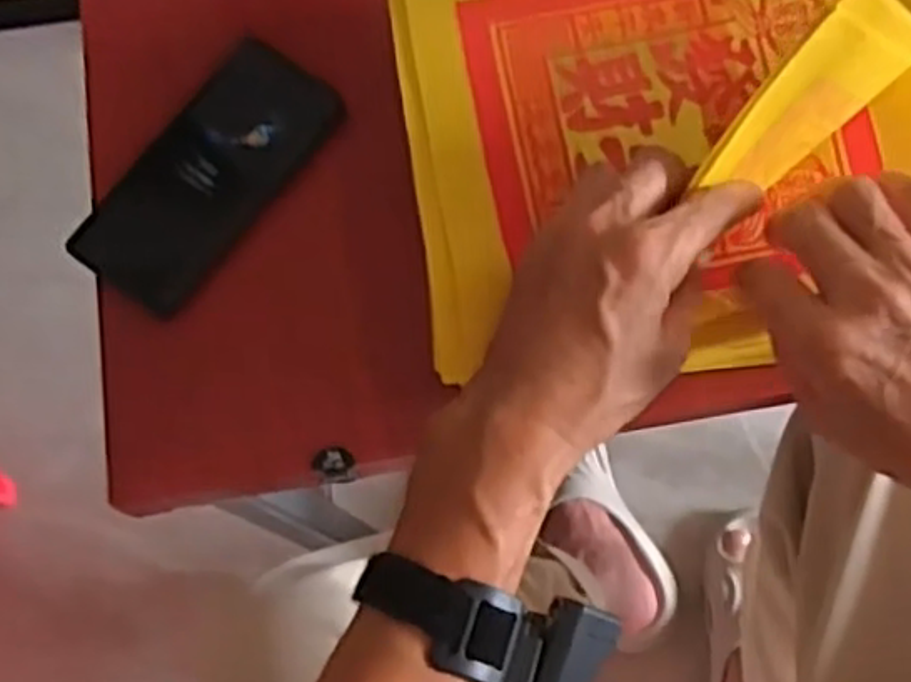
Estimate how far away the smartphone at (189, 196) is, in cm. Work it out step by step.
Edges: (304, 67), (113, 290)
Real size parallel to the image plane ≈ 16.3 cm
Apparent size = √((304 - 113)² + (290 - 67)²) = 294 px
Focal length ≈ 1030 px
Depth = focal length × real size / apparent size = 1030 × 16.3 / 294 = 57.1 cm
